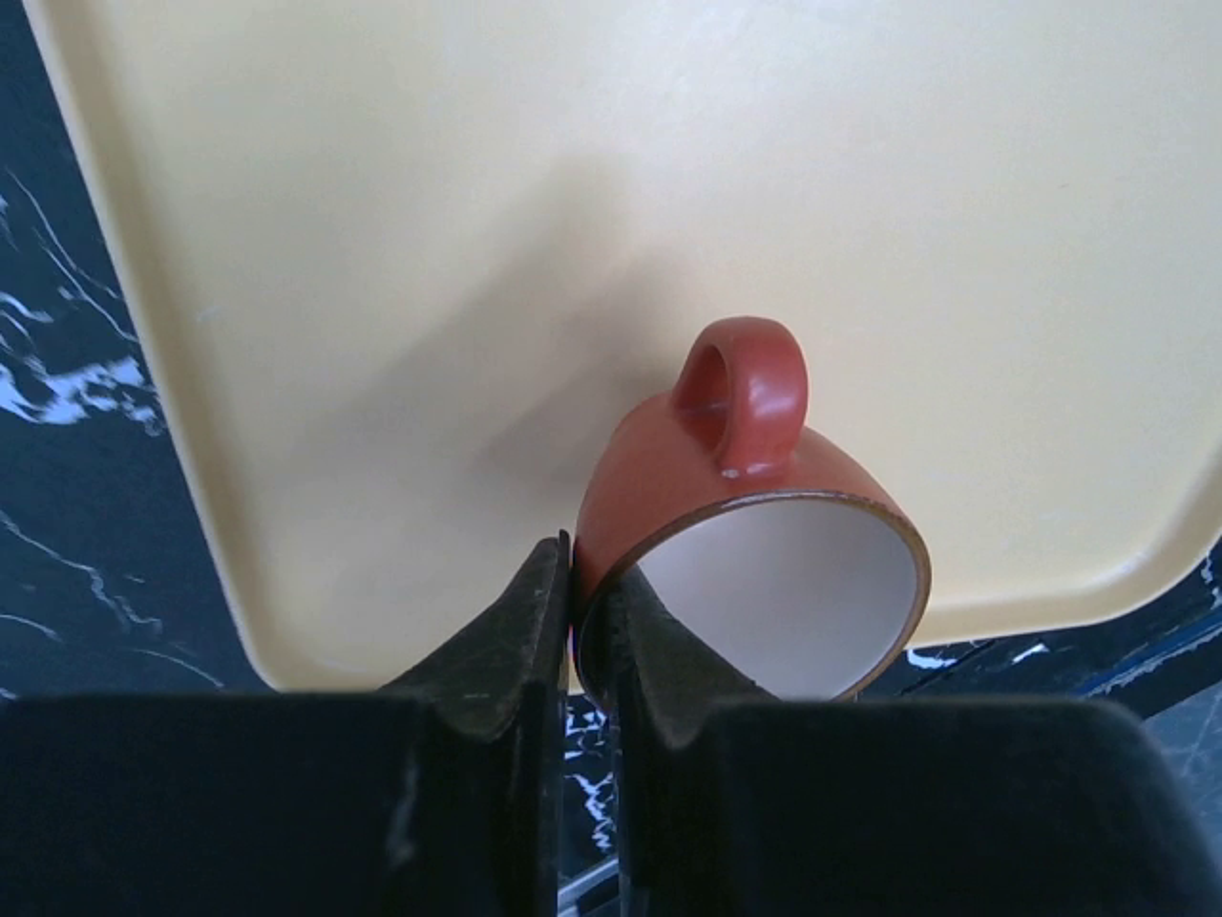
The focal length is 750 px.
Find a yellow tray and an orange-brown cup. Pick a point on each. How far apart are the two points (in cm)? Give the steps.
Yellow tray: at (417, 237), depth ≈ 15.3 cm
Orange-brown cup: at (766, 539), depth ≈ 14.5 cm
Gap across the image ≈ 9.3 cm
Depth gap = 15.3 − 14.5 = 0.8 cm
Distance = √(gap across the image² + depth gap²) = √(9.3² + 0.8²) = 9.3 cm
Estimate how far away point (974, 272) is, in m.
0.184
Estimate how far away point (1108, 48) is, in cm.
15.8
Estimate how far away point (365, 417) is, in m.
0.175
